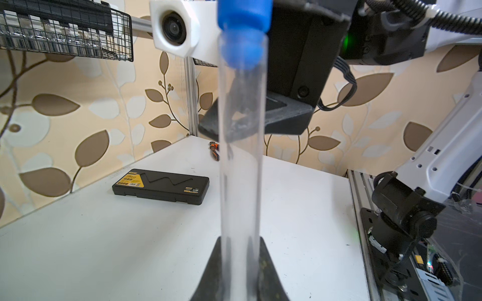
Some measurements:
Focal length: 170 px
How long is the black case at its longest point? About 24.8cm.
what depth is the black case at It's roughly 46.2cm from the lens.
